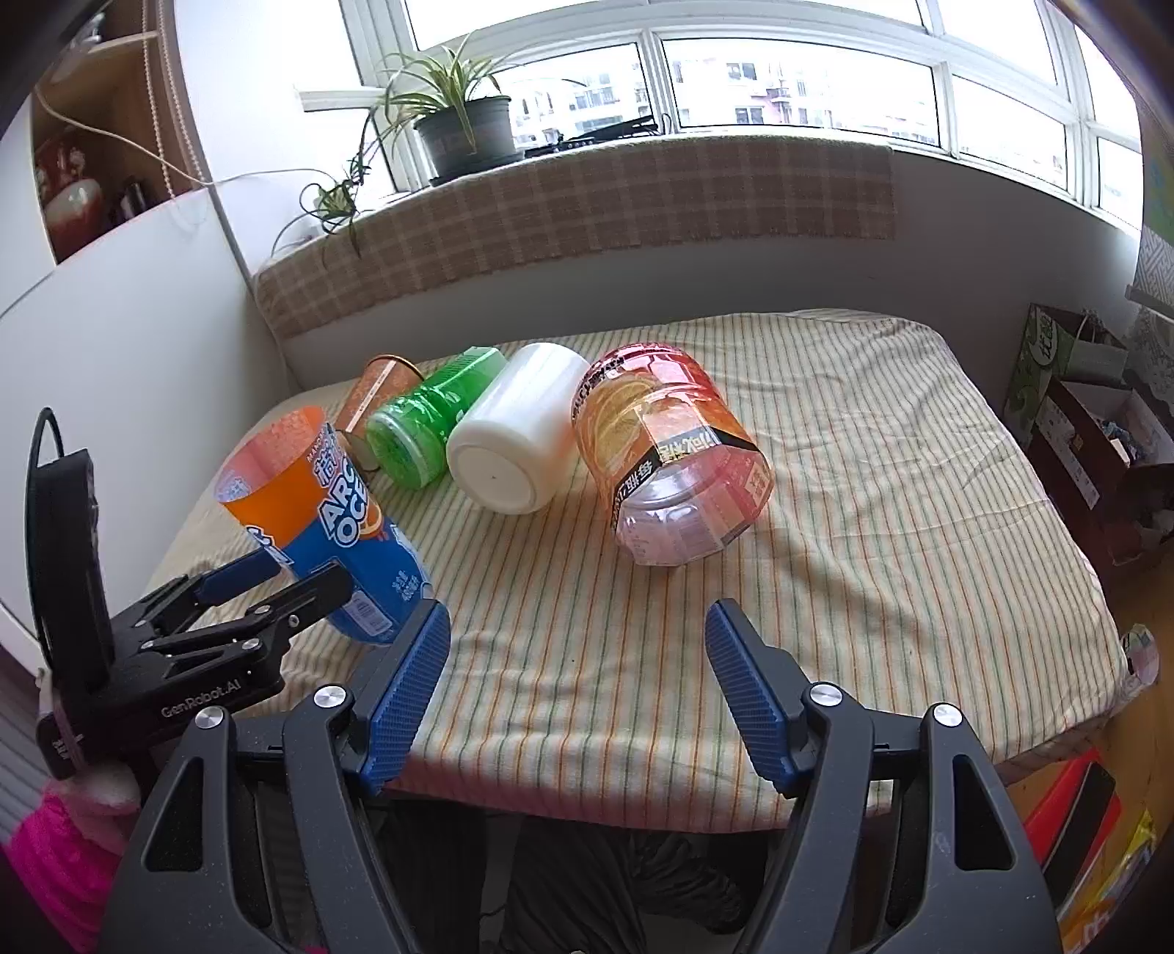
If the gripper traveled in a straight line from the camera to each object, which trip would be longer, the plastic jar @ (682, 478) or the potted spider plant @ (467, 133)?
The potted spider plant
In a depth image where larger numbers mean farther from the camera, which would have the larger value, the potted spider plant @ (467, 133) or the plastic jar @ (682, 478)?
The potted spider plant
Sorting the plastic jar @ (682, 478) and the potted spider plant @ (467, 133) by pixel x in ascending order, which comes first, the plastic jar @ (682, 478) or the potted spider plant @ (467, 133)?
The potted spider plant
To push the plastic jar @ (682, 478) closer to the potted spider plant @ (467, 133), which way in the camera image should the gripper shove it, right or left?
Left
